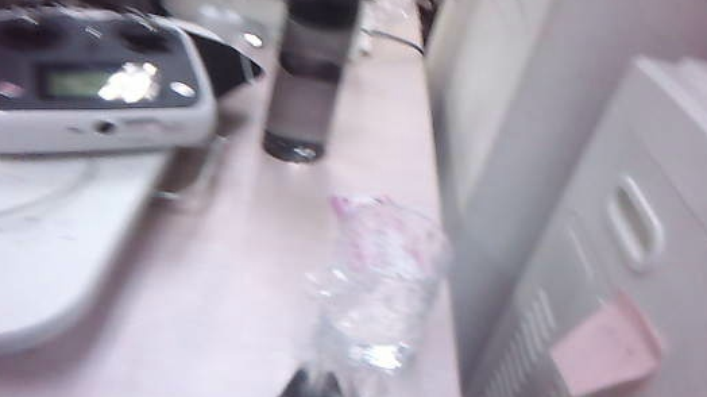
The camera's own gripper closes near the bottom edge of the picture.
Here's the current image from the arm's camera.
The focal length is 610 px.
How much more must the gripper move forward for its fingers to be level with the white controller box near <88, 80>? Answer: Close to 358 millimeters.
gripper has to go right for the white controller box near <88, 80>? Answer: no
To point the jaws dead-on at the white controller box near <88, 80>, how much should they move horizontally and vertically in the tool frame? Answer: Go 204 millimeters left and 101 millimeters down.
